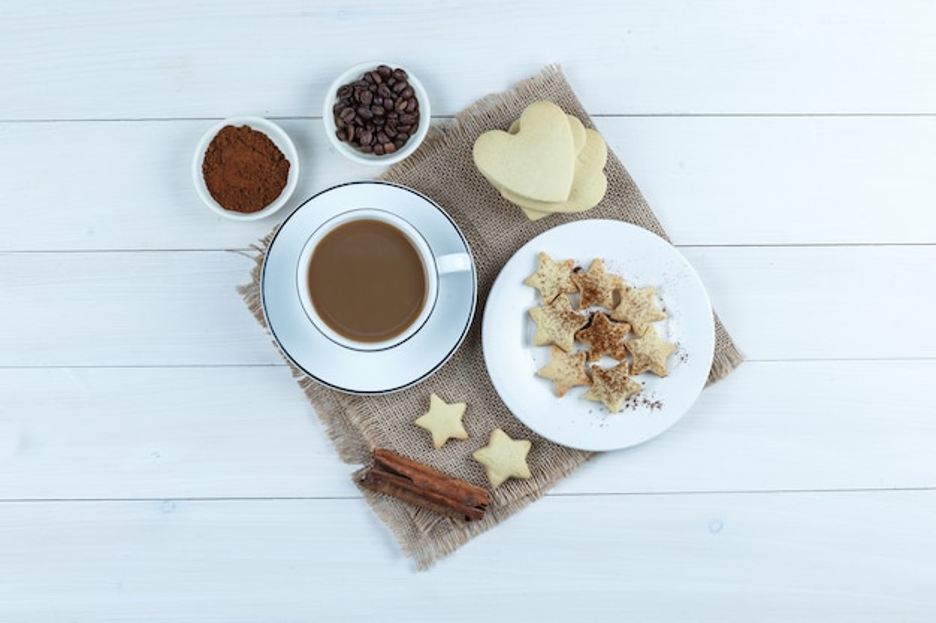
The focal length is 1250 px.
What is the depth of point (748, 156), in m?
0.918
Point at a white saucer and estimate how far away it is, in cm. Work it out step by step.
Position in the image: (634, 271)
Edge pixels: (500, 393), (697, 280)
Span in pixels = sqrt((697 - 500)**2 + (393 - 280)**2) = 227 px
Physical span ~ 15.9 cm
Distance from the camera = focal length * physical span / span in pixels = 1250 * 15.9 / 227 = 87.6 cm
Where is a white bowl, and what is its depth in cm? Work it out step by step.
Position in the image: (350, 148)
Edge pixels: (325, 103), (428, 130)
Span in pixels = sqrt((428 - 325)**2 + (130 - 103)**2) = 106 px
Physical span ~ 7.5 cm
Distance from the camera = focal length * physical span / span in pixels = 1250 * 7.5 / 106 = 88.4 cm
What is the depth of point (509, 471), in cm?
88.8
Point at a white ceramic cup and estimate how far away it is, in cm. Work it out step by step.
Position in the image: (423, 254)
Edge pixels: (296, 286), (471, 263)
Span in pixels = sqrt((471 - 296)**2 + (286 - 263)**2) = 177 px
Physical span ~ 11.9 cm
Distance from the camera = focal length * physical span / span in pixels = 1250 * 11.9 / 177 = 84.0 cm
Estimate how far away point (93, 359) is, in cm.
90.8
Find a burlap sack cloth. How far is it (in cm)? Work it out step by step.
Position in the image: (465, 366)
Edge pixels: (416, 563), (550, 66)
Span in pixels = sqrt((550 - 416)**2 + (563 - 66)**2) = 515 px
Physical span ~ 37.1 cm
Distance from the camera = focal length * physical span / span in pixels = 1250 * 37.1 / 515 = 90.0 cm
